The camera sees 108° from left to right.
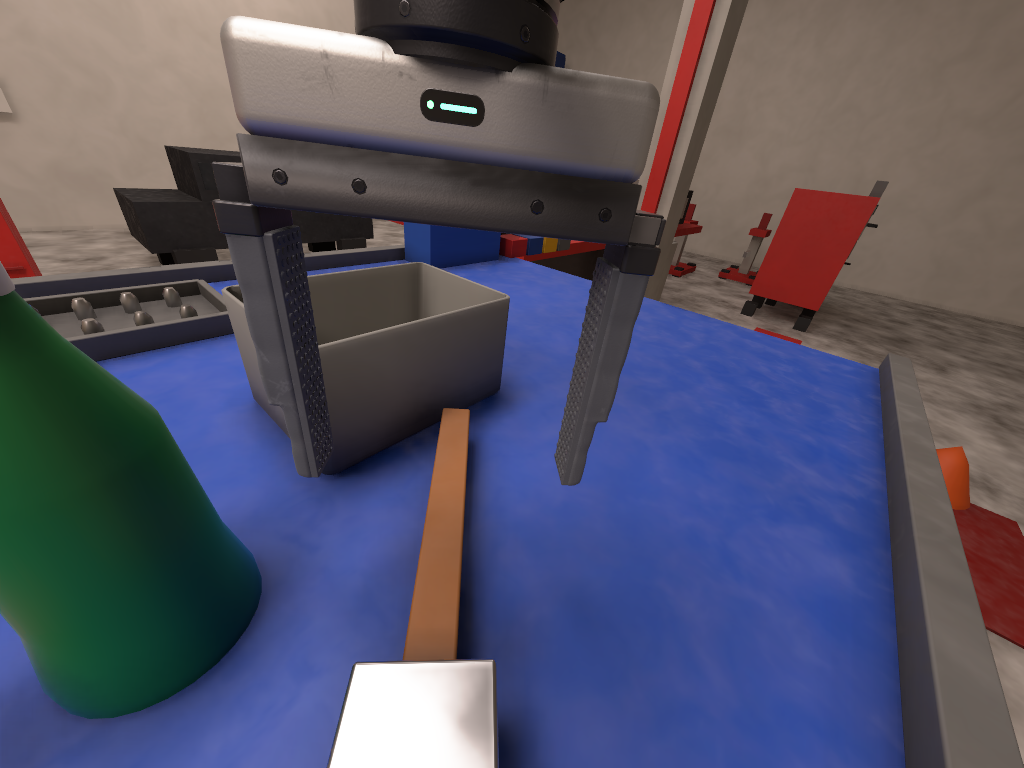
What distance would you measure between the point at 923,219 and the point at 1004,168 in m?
0.756

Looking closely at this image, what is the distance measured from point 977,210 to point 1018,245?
615 millimetres

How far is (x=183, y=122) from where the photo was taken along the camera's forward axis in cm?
418.0

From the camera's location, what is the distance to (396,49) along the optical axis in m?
0.104

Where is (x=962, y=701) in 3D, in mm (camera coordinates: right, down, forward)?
(234, 165, 193)

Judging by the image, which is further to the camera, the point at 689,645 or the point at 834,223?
the point at 834,223

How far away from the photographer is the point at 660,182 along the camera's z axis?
239.3 centimetres

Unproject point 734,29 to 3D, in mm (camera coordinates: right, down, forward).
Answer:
(1250, -1992, 2091)

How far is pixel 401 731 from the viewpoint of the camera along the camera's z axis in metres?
0.137

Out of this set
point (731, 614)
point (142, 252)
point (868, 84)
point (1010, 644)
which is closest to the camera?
point (731, 614)

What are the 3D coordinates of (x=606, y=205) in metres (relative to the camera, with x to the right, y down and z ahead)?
(0.033, -0.062, 0.128)

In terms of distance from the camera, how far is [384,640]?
21.5 cm

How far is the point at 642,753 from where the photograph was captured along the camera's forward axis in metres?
0.185

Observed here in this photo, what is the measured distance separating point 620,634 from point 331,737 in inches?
6.43

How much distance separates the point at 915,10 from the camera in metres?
4.505

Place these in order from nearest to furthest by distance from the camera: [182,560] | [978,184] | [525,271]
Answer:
[182,560] → [525,271] → [978,184]

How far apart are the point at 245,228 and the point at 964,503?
8.755 ft

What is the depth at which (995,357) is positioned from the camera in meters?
3.584

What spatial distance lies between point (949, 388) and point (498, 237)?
12.611 feet

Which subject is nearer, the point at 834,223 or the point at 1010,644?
the point at 1010,644

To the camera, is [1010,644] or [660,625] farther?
[1010,644]

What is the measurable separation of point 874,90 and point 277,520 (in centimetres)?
786.9

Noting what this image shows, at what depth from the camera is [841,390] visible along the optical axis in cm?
56.3
